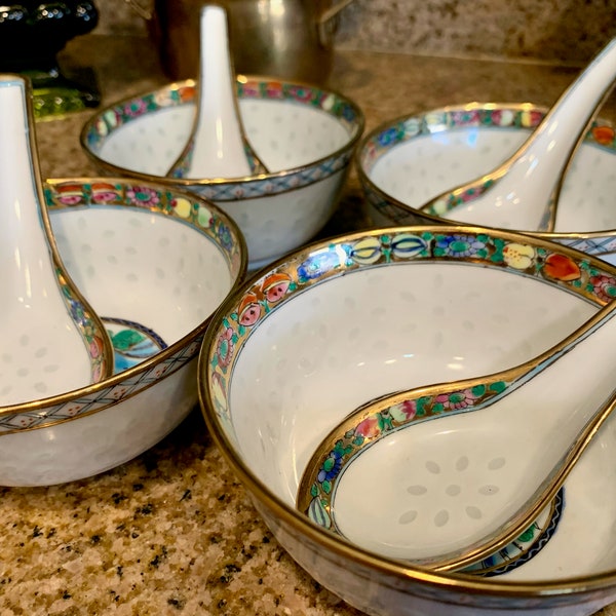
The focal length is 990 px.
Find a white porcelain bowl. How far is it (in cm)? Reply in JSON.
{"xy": [276, 137], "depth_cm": 43.3}
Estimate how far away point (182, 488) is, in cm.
30.3
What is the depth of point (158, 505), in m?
0.298
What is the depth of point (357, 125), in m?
0.390
